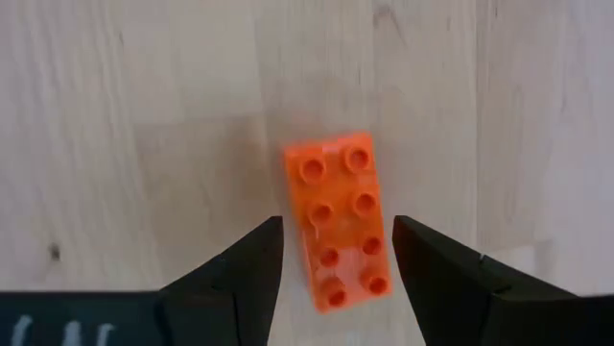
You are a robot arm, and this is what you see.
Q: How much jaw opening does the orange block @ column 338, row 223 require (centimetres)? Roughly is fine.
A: 3 centimetres, roughly.
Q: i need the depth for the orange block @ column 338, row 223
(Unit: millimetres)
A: Depth: 109 millimetres.
